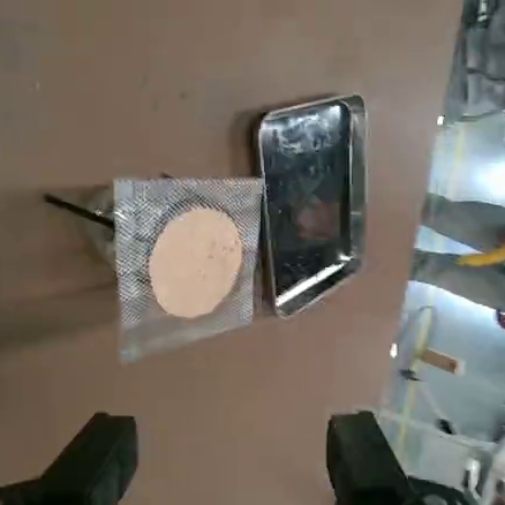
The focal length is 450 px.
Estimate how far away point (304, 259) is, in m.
0.624
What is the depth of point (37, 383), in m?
0.395
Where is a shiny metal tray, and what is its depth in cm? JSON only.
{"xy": [310, 143], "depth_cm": 56.7}
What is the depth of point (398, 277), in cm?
84.6
